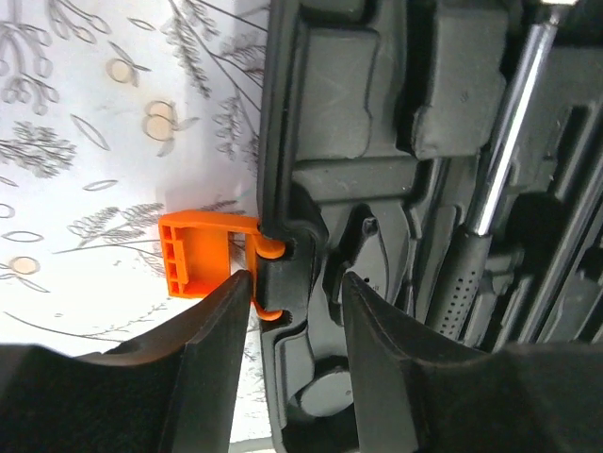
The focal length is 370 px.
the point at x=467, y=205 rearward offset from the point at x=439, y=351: 8.5cm
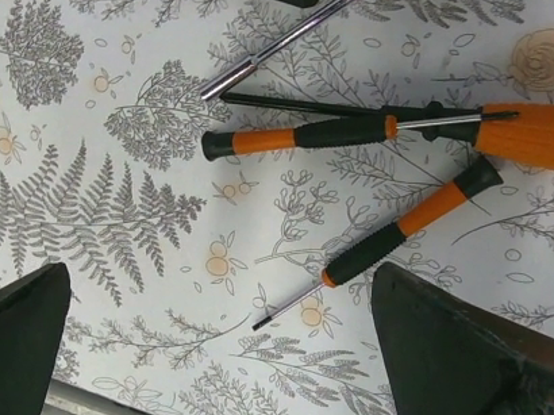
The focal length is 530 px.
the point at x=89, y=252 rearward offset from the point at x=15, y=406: 20.8cm
